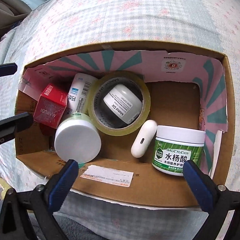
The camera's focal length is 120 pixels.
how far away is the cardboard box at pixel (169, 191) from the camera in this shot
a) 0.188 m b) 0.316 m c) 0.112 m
c
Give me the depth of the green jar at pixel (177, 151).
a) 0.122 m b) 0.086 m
a
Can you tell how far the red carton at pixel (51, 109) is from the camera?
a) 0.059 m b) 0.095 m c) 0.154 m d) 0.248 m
c
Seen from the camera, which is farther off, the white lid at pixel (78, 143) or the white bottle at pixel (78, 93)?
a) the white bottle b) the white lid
a
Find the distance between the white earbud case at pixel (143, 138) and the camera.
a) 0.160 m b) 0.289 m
a
